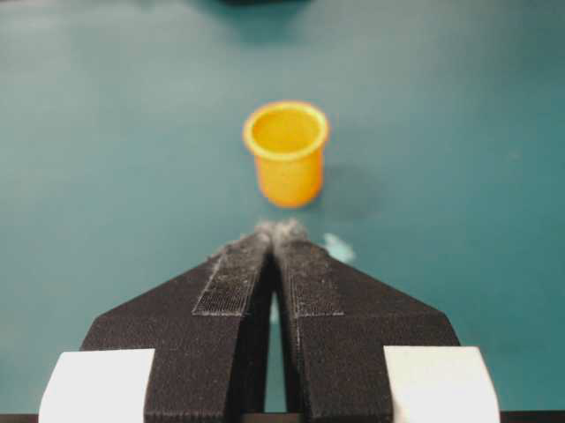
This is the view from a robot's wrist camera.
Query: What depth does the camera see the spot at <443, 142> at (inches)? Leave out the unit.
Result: 19.1
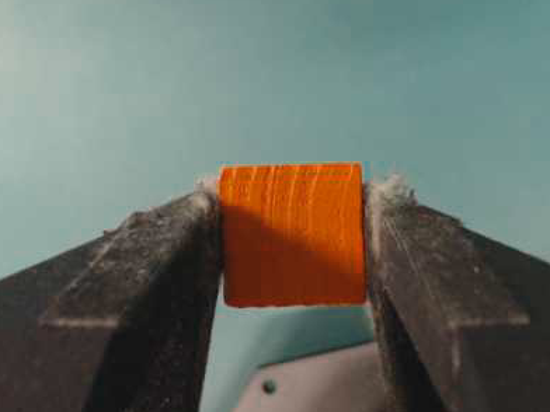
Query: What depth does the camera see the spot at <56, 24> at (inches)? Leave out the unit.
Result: 13.5
